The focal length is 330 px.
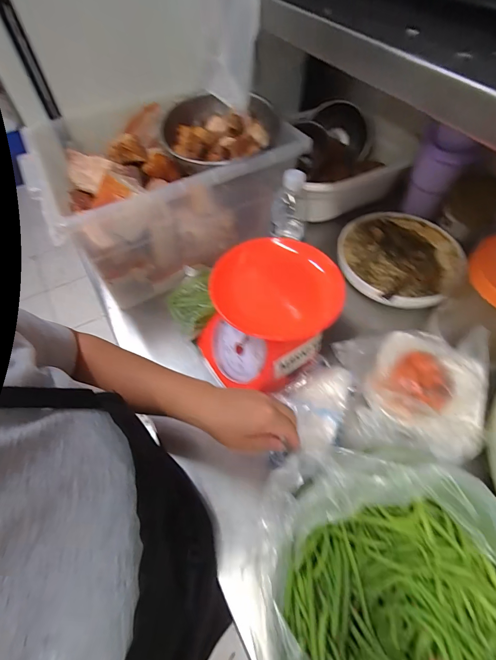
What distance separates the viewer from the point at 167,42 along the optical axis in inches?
23.04

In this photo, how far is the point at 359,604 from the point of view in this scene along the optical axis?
31.8 centimetres

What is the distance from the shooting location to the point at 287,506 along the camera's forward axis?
34.5 centimetres

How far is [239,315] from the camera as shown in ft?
1.536

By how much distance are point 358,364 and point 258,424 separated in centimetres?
24.0

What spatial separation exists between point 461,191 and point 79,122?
0.740 m

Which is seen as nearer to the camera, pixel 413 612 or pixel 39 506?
pixel 39 506

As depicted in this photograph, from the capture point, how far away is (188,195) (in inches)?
19.44

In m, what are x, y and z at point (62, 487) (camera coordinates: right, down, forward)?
(-0.113, 0.097, 0.200)

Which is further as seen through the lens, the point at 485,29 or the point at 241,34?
the point at 241,34

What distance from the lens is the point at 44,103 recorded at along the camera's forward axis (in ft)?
1.858

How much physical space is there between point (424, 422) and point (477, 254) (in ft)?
0.877

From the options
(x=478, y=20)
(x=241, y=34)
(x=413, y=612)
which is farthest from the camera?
(x=241, y=34)

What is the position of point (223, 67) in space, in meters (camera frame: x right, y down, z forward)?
(-0.039, -0.423, 0.529)

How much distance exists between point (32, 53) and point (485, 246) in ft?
2.468

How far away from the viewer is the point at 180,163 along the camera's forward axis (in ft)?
1.671

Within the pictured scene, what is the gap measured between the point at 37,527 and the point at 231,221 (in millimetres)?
487

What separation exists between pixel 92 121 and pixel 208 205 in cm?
26.7

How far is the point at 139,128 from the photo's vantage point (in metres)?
0.639

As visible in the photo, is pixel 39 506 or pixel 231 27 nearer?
pixel 39 506

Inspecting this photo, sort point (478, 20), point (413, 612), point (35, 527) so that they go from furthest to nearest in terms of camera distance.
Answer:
point (478, 20) > point (413, 612) > point (35, 527)

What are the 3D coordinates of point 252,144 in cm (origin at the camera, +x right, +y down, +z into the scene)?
(0.7, -30.0, 53.1)

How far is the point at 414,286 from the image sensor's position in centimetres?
58.3
